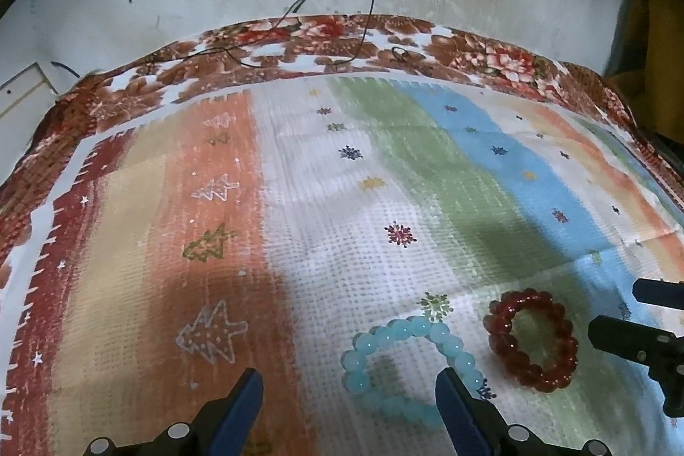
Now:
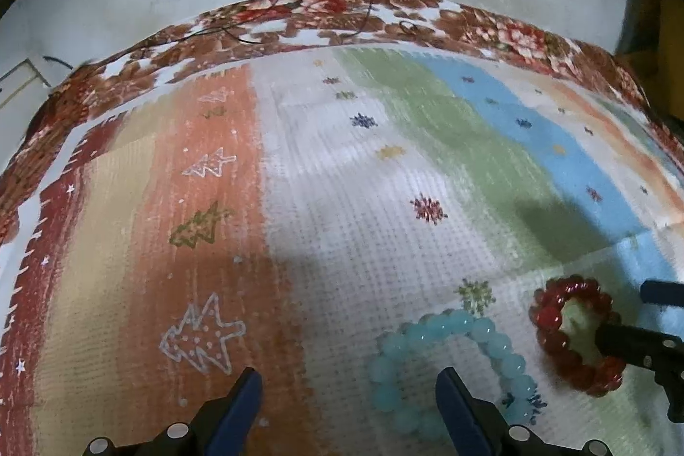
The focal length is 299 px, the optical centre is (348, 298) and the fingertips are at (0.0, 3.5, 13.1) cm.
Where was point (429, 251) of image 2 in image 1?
[397, 270]
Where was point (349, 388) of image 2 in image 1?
[329, 376]
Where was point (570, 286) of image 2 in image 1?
[522, 298]
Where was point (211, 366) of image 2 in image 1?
[218, 357]
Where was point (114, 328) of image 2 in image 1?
[135, 325]
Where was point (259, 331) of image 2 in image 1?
[259, 329]
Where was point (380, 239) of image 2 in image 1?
[357, 259]
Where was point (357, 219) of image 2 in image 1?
[339, 243]
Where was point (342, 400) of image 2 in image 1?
[323, 385]
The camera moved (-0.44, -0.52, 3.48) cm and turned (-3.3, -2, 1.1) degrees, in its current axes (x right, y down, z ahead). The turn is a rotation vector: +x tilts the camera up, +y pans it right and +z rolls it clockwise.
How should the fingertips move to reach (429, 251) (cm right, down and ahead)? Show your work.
In image 1: (397, 270)
Lens distortion: too large to triangulate
Estimated depth ~ 15.0 cm
Right of the camera = (x - centre x) * depth / focal length = (429 - 348) * 15.0 / 299 = 4.1 cm
Down from the camera = (y - centre y) * depth / focal length = (251 - 298) * 15.0 / 299 = -2.4 cm
Offset = (right, down, depth) - fingertips = (4.1, -2.4, 15.0) - (0.0, 3.5, 13.1) = (4.1, -5.9, 1.9) cm
Between the fingers? no
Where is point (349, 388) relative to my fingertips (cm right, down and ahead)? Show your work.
In image 1: (329, 376)
Lens distortion: small
Without the rotation = (329, 376) rotated by (3.3, 2, -1.1) degrees = (341, 358)
Parallax in y = 358 - 388 = -30 px
Pixels from centre = 358 - 298 = 60 px
Depth = (focal length * move down - pixels from centre * move ahead) / parallax = (299 * (-0.52) - 60 * 3.48) / (-30) = (-155.48 - 208.8) / (-30) = -364.28 / (-30) = 12.1 cm
Right of the camera = (x - centre x) * depth / focal length = (349 - 348) * 12.1 / 299 = 0.0 cm
Down from the camera = (y - centre y) * depth / focal length = (388 - 298) * 12.1 / 299 = 3.6 cm
Offset = (right, down, depth) - fingertips = (0.0, 3.6, 12.1) - (0.0, 3.5, 13.1) = (0.0, 0.1, -1.0) cm
Between the fingers? yes
